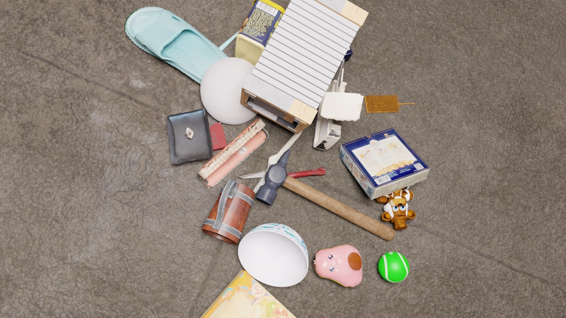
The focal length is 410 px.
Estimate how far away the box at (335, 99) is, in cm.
87.5
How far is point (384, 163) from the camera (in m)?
0.890
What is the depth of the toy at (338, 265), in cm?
86.4
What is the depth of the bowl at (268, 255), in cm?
82.8
